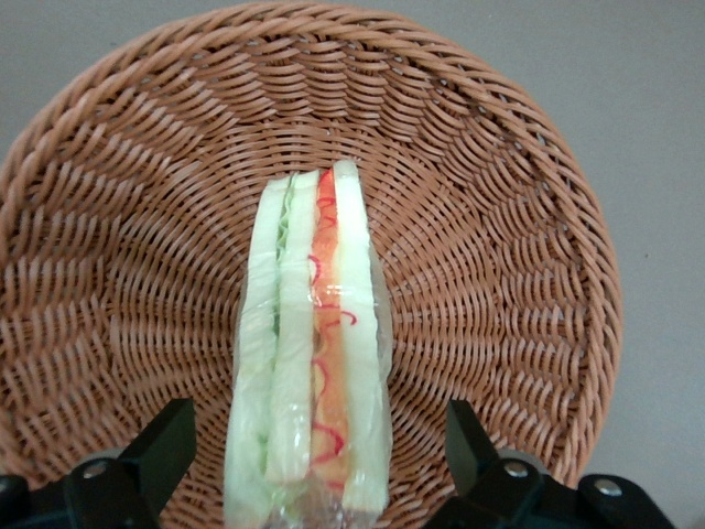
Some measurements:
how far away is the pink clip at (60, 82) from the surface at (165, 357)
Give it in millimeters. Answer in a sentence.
I can't spot any pink clip.
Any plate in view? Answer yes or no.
No
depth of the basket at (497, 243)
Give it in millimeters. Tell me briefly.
230 millimeters from the camera.
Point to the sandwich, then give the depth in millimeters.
(313, 364), 133 millimeters
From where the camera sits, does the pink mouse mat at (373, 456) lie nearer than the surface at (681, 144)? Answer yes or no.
I can't see the pink mouse mat here.
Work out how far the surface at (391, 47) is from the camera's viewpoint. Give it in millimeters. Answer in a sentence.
The surface at (391, 47) sits about 177 millimeters away.
